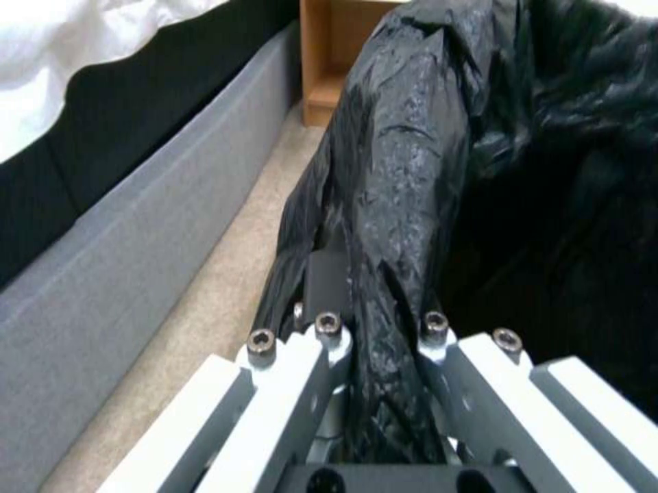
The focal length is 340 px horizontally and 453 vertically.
Can you tell how far pixel (200,215) is from the camera? Use a full sentence. From the viewpoint of this photo, pixel (200,215) is 609 millimeters away.
Find the depth of pixel (344,128). Use a full sentence. The camera is separated from pixel (344,128) by 144 millimeters.
Estimate how far pixel (120,87) lies from pixel (196,227) in the physical scene. Use a full sentence. The real-world distance between pixel (196,227) and pixel (120,87) is approximately 209 millimeters.
Say the depth of pixel (35,181). Use a full sentence. Along the camera's viewing axis, pixel (35,181) is 359 millimeters out.
Pixel (571,263) to pixel (344,128), how far? Use a full sentence. Measured point to point, pixel (571,263) and pixel (344,128) are 150 millimeters apart.
I want to know how far pixel (196,227) is from the camera. Use a full sentence. Seen from the camera, pixel (196,227) lies at a depth of 603 millimeters.
What is the distance between the camera and pixel (571,263)? Use a full sentence. Along the camera's viewing axis, pixel (571,263) is 193 millimeters out.
Roughly how much farther back than pixel (120,87) is pixel (212,348)? Use a full sentence. The difference in camera distance, pixel (212,348) minus pixel (120,87), is 72 millimeters.
